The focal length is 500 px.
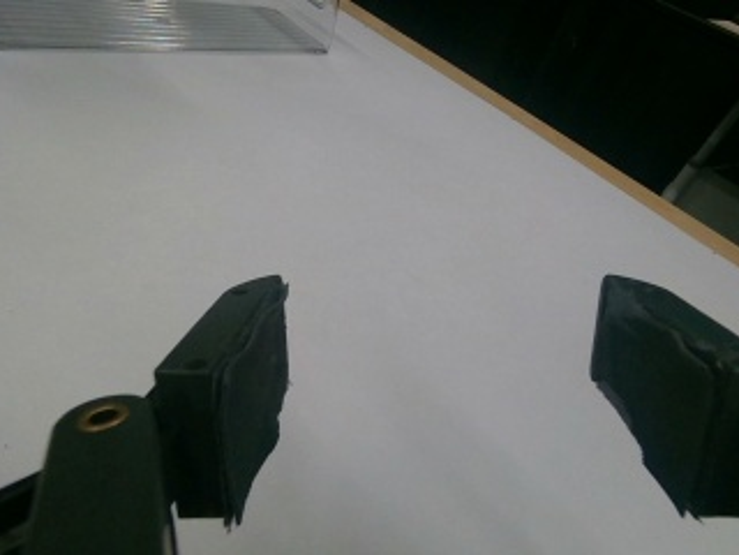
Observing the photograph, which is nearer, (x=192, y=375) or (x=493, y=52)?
(x=192, y=375)

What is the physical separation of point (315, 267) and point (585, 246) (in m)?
0.184

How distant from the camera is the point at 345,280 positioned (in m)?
0.230

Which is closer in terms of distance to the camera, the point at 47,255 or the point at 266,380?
the point at 266,380

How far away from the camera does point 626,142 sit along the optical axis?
163.6 centimetres

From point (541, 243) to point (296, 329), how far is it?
0.566 ft

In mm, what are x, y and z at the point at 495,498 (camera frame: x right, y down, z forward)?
(43, 76, 170)

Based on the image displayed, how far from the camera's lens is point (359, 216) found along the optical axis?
0.271 meters

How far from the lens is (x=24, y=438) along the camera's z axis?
146 mm

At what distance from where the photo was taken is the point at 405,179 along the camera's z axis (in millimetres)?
314

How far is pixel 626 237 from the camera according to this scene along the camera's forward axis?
340mm

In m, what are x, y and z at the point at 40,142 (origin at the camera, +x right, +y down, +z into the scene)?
(-0.154, -0.064, 0.243)

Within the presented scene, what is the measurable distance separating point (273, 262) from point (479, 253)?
116 millimetres

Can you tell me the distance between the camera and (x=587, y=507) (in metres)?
0.177

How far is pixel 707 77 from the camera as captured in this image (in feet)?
4.576

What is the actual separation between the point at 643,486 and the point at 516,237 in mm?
155

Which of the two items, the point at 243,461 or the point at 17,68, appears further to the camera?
the point at 17,68
